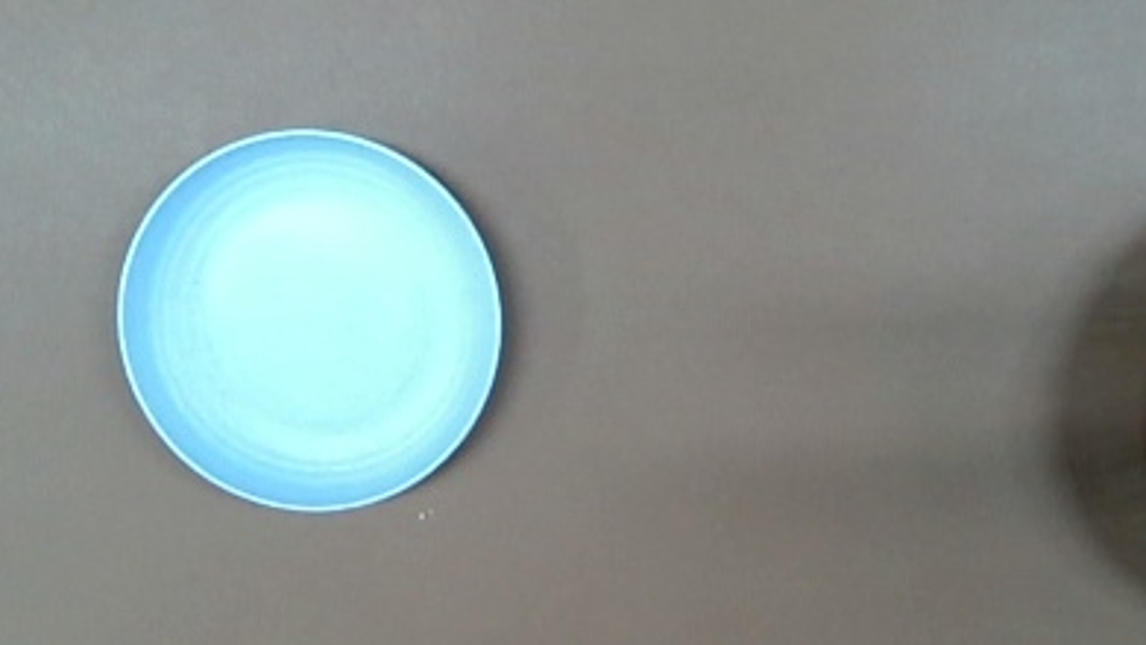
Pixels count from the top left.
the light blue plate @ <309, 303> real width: 196 millimeters
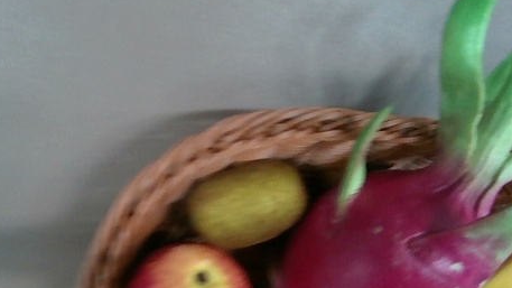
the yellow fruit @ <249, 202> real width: 44 millimeters
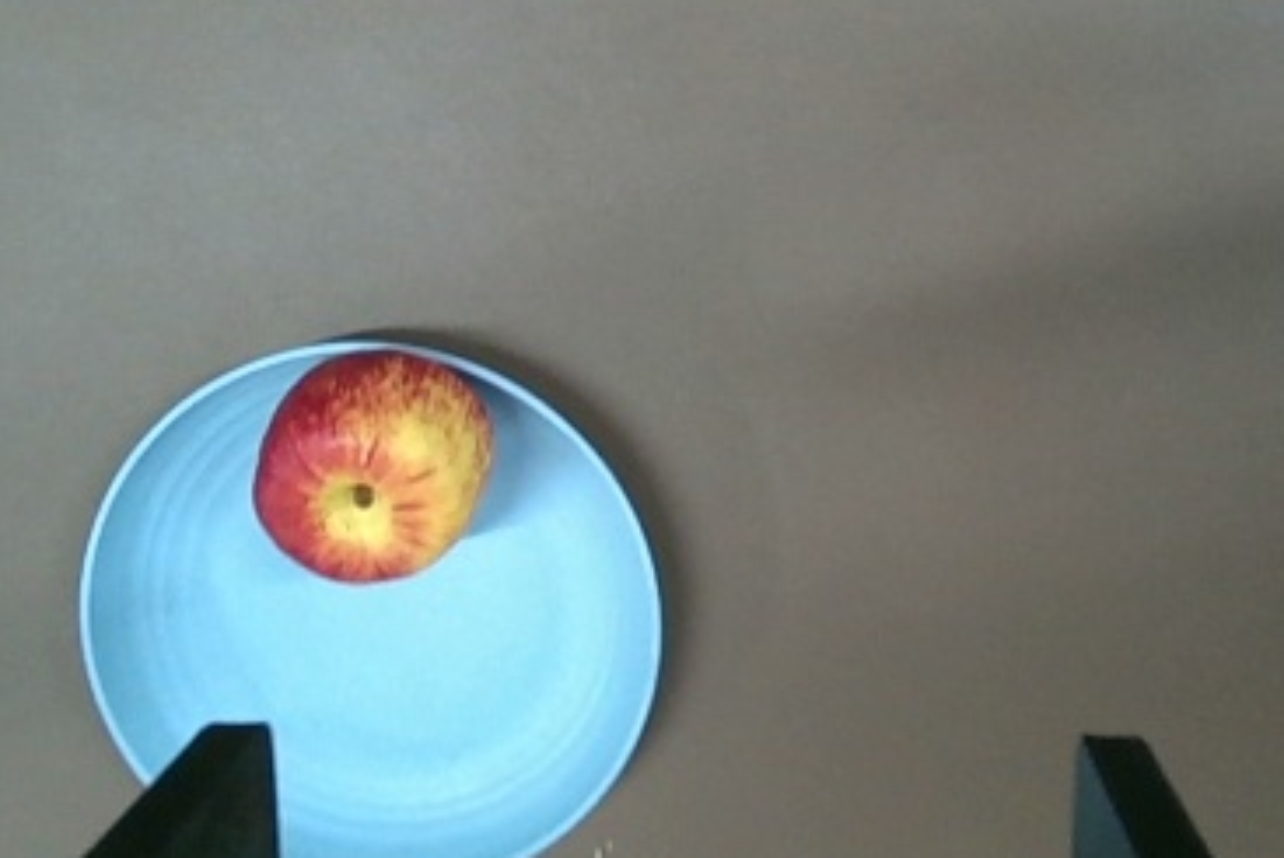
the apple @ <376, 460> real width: 67 millimeters
